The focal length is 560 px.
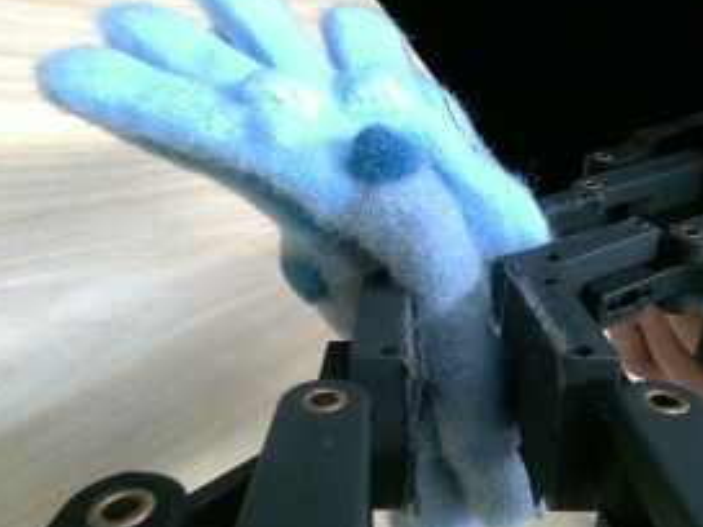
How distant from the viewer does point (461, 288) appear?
3.81 inches

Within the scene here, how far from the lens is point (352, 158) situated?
0.317ft

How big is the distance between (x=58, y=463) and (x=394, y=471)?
14.9 centimetres

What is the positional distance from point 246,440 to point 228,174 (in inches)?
6.19

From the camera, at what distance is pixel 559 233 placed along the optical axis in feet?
0.423

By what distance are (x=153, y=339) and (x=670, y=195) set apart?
0.624 ft

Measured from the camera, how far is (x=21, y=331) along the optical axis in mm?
200

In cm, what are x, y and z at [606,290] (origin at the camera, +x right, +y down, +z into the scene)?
(4.8, 0.5, 10.2)

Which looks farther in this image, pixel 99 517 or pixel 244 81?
pixel 244 81

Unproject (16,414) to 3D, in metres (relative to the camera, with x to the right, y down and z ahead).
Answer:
(-0.104, 0.047, 0.185)

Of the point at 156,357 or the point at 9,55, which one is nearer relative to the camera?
the point at 156,357

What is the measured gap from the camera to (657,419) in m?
0.059

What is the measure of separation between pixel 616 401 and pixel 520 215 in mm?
49

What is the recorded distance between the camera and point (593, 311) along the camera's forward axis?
0.344 ft

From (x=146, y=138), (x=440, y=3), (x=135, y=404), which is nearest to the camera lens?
(x=146, y=138)

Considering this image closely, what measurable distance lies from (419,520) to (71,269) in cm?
17.7

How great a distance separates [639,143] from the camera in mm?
171

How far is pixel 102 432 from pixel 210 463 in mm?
39

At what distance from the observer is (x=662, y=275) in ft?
0.346

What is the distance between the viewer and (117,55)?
8.9 centimetres

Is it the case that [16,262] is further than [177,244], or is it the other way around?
[177,244]

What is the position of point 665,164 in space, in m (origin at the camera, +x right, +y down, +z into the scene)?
(0.093, -0.030, 0.158)

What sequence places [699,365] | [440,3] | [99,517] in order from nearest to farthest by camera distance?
[99,517], [699,365], [440,3]
